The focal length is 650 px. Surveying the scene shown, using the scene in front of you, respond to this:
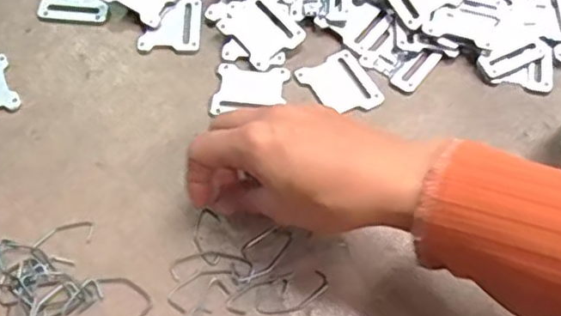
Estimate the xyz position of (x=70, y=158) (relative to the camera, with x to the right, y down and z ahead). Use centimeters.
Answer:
(-13.4, 0.0, 41.1)

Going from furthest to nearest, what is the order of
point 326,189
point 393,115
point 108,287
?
1. point 393,115
2. point 108,287
3. point 326,189

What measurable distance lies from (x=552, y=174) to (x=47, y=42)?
346 mm

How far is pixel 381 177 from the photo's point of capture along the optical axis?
0.298 meters

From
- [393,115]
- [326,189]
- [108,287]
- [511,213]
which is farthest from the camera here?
[393,115]

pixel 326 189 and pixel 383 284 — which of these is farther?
pixel 383 284

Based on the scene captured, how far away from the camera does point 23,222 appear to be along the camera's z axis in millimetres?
387

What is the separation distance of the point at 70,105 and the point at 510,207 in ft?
0.953

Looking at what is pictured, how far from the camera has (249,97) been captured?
1.433 ft

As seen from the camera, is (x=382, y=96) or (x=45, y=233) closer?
(x=45, y=233)

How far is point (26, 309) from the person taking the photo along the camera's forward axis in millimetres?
359

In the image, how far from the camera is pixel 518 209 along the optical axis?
274 millimetres

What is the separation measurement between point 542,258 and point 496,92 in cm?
19.7

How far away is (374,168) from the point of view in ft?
0.986

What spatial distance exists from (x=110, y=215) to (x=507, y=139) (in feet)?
0.845

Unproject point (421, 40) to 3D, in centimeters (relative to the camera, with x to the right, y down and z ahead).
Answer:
(9.8, -8.2, 45.3)

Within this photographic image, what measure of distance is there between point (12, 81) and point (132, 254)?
0.160 metres

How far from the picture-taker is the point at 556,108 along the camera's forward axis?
1.434 ft

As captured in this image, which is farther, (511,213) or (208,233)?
(208,233)

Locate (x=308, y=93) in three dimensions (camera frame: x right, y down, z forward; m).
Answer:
(0.019, -0.044, 0.437)

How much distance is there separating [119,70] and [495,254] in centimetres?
28.4

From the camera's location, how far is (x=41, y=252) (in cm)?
37.6

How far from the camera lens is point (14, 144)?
16.34 inches
